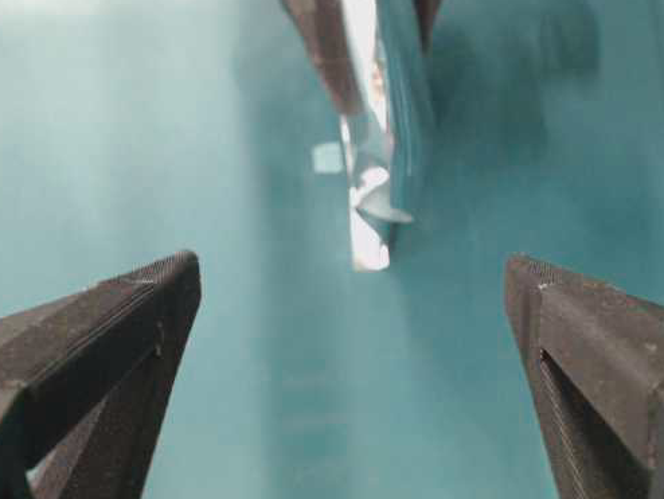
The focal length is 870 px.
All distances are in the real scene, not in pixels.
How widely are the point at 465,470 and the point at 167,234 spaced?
16.3 centimetres

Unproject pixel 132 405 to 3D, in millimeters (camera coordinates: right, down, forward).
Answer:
(-29, 23, 130)

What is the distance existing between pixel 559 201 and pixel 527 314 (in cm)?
26.0

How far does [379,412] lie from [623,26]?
0.209 m

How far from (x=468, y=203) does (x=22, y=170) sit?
19.7 cm

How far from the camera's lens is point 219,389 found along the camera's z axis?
37.2 cm

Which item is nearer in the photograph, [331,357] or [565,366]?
[565,366]

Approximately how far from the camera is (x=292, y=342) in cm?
37.6

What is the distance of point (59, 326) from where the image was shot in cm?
11.3

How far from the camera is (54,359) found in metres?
0.101

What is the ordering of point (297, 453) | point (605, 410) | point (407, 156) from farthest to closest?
point (297, 453), point (407, 156), point (605, 410)

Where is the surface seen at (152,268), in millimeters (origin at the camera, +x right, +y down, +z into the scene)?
(-29, 3, 141)

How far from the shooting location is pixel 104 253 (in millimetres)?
381

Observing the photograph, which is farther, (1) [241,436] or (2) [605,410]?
(1) [241,436]

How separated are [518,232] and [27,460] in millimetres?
312

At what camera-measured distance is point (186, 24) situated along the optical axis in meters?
0.398

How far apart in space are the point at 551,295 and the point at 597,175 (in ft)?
0.923

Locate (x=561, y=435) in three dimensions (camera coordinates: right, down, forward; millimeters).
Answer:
(33, 26, 124)

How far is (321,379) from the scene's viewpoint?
0.373 m

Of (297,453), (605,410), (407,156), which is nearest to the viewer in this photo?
(605,410)

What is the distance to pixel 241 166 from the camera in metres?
0.388

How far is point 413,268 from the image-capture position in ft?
1.249

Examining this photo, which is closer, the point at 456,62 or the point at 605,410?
the point at 605,410
